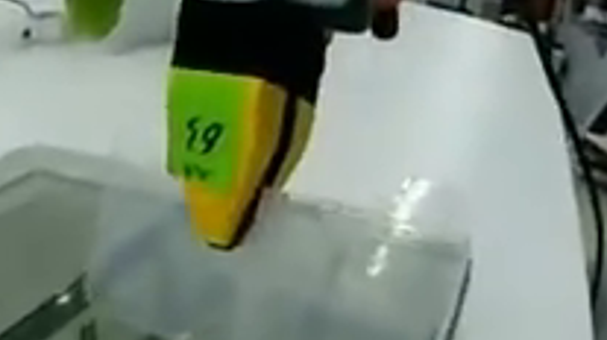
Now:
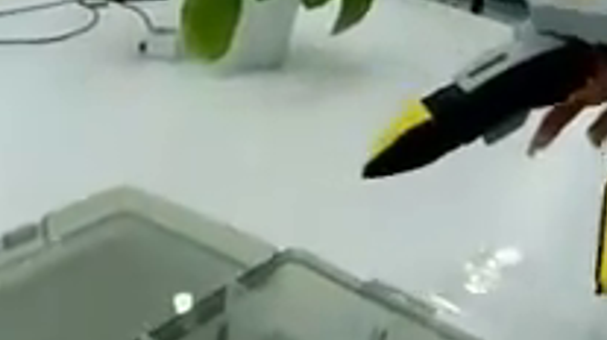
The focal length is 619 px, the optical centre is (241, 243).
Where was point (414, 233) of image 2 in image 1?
[338, 173]
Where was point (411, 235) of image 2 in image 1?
[336, 176]
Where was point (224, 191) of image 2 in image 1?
[134, 152]
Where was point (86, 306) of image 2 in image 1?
[10, 261]
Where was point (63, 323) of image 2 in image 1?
out of view
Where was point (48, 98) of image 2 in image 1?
out of view
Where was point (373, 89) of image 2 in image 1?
hidden
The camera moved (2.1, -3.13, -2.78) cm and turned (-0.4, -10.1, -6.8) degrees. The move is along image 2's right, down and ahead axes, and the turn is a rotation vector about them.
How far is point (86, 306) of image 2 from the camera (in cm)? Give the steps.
In image 1: (10, 261)
Lens distortion: too large to triangulate
Estimated depth ≈ 27.5 cm
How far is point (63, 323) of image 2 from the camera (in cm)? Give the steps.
In image 1: out of view, so can't triangulate
Estimated depth ≈ 26.2 cm
